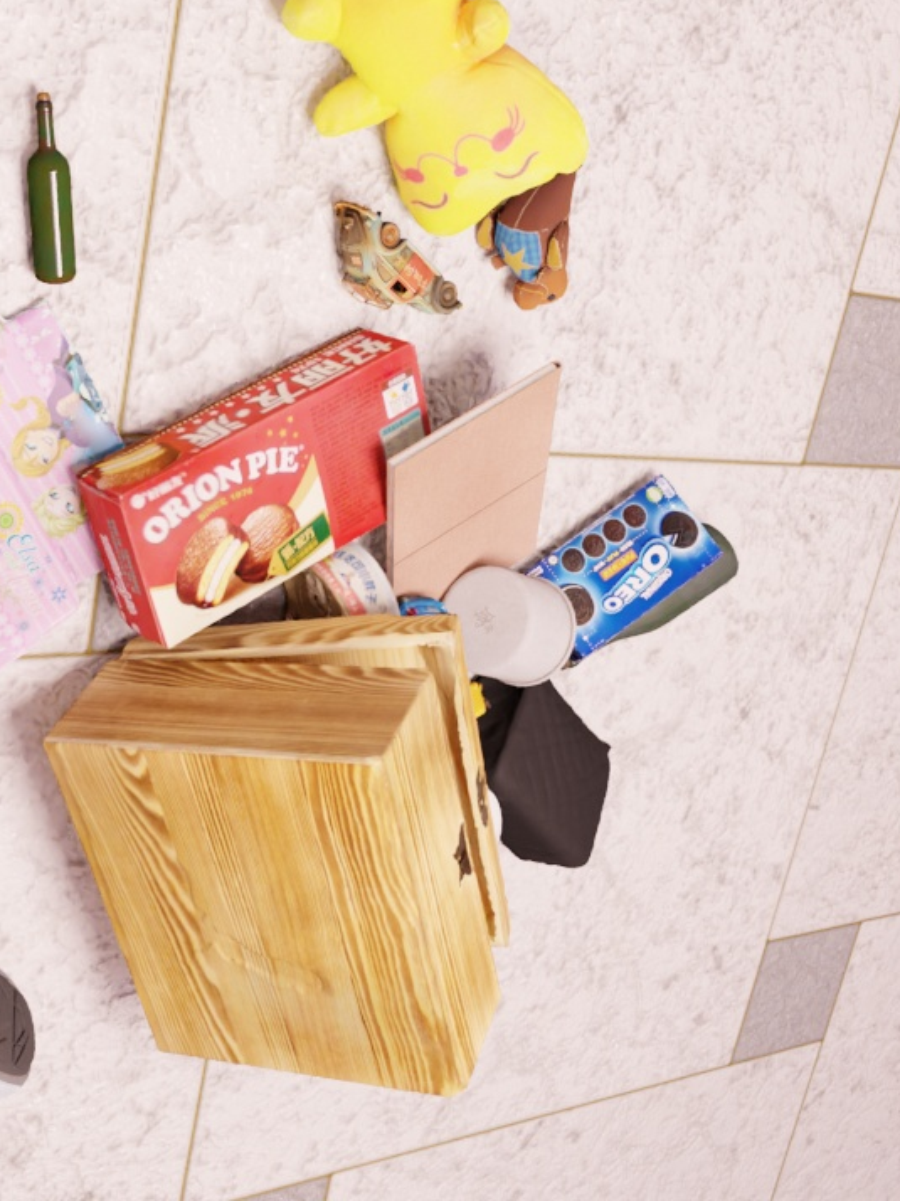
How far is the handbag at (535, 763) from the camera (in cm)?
123.1
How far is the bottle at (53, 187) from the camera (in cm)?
88.1
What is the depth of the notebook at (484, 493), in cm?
108.6
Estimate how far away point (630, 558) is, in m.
1.194
